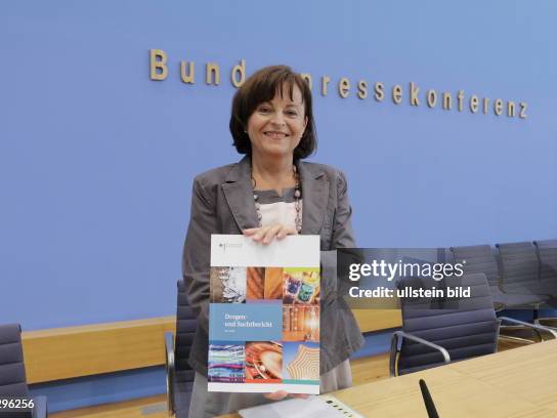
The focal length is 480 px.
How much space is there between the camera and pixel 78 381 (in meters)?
2.97

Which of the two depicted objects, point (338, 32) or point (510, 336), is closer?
point (338, 32)

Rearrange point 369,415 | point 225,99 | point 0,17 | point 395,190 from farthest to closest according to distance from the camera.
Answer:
point 395,190, point 225,99, point 0,17, point 369,415

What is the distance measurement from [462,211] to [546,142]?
1557 millimetres

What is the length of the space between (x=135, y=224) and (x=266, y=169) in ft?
6.25

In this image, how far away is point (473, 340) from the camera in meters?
2.41

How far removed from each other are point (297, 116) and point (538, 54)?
4.84 meters

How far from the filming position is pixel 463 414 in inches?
52.0

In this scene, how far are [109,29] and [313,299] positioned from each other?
2495mm

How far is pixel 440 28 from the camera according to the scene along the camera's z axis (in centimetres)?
436

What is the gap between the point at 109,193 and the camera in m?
3.02

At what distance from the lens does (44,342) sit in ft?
9.10

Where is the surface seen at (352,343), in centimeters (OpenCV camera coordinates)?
(23, 41, 146)

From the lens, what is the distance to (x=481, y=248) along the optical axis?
4.27 meters

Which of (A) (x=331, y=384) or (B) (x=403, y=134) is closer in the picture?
(A) (x=331, y=384)

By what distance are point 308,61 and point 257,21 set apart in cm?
51

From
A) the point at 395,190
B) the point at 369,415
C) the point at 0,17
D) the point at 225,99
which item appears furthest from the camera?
the point at 395,190

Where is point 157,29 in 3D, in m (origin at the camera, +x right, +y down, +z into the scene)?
(-0.79, -1.17, 3.10)

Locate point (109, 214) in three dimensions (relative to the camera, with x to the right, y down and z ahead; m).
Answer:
(-1.08, 0.04, 3.03)

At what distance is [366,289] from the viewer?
1350 millimetres

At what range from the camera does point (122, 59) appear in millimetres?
3008

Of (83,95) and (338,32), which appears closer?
(83,95)

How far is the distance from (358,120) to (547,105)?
269cm
